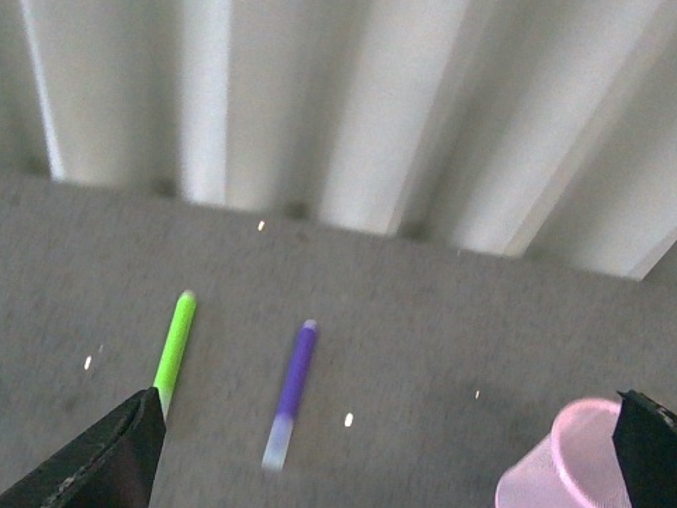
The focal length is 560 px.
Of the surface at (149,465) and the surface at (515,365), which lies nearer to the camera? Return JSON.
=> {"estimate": "surface at (149,465)"}
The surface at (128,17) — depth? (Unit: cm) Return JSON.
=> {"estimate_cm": 49.0}
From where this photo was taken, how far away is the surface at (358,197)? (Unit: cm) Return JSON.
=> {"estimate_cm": 58.1}
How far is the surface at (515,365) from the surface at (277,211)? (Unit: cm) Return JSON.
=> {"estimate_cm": 29.4}
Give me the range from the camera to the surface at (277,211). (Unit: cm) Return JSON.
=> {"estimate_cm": 62.1}
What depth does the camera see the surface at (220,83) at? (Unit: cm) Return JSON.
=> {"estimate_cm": 48.2}
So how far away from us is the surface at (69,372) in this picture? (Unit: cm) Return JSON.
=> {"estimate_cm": 41.7}
